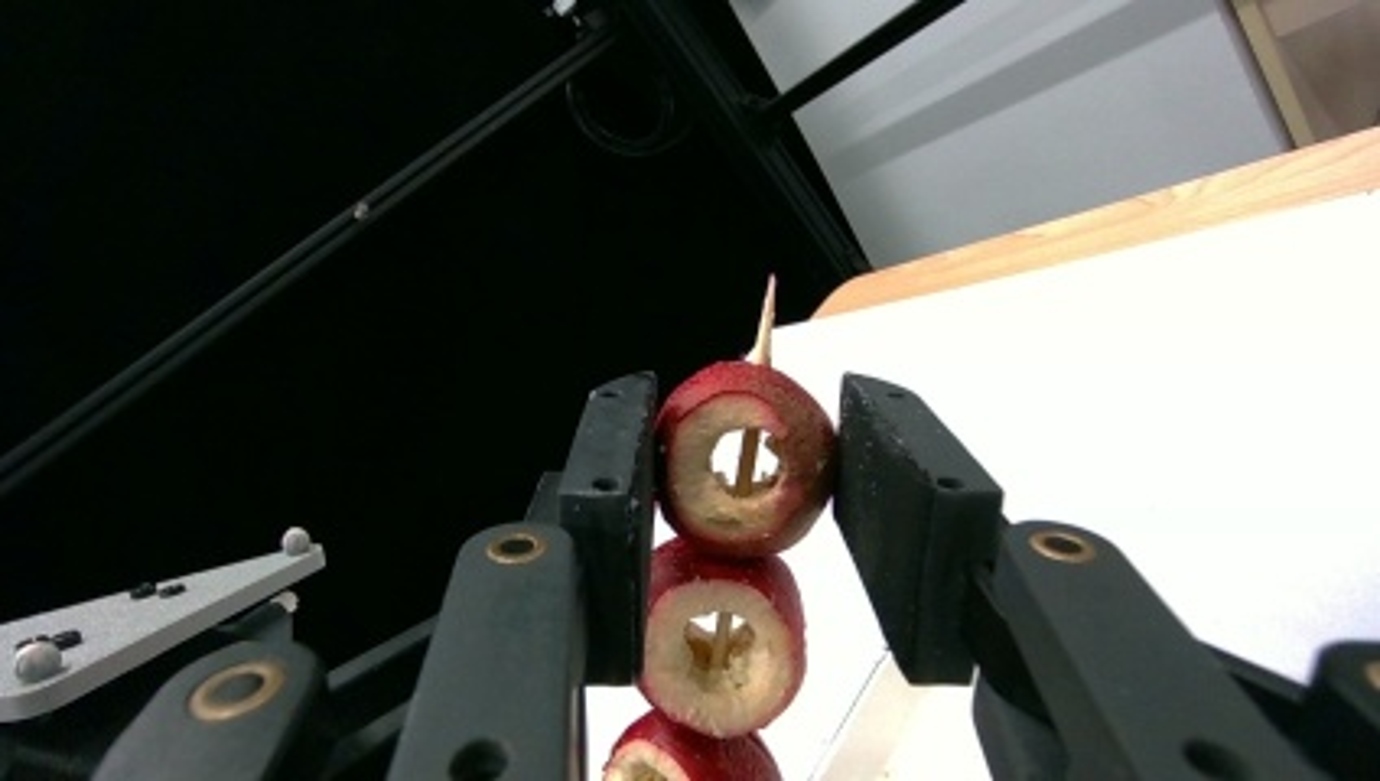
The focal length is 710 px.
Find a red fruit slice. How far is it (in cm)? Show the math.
Location: (733, 398)
Opposite edges: (745, 362), (745, 554)
Apparent size = 554 - 362 = 192 px
True size: about 2.4 cm
Distance = focal length * true size / apparent size = 710 * 2.4 / 192 = 8.9 cm
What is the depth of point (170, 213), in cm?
103.7
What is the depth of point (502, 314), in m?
1.28
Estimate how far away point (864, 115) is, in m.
1.62
